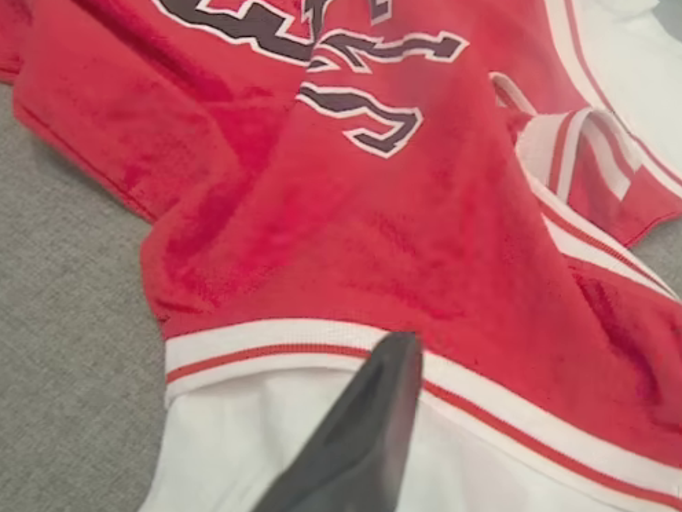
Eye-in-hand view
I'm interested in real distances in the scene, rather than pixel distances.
Calculate the distance from point (656, 399) to point (264, 18). 213 millimetres
How far apart, point to point, are point (440, 55) and point (479, 419)? 119 millimetres
the depth at point (444, 153)? 212 millimetres
farther from camera: point (656, 399) or point (264, 18)? Point (264, 18)
Please tell me whether point (278, 220) or point (479, 419) is farther from the camera. Point (278, 220)
How far away does point (440, 55) sit from the point where this was shot? 227 millimetres
Can you tell how far point (476, 507) is from the camera? 172 millimetres
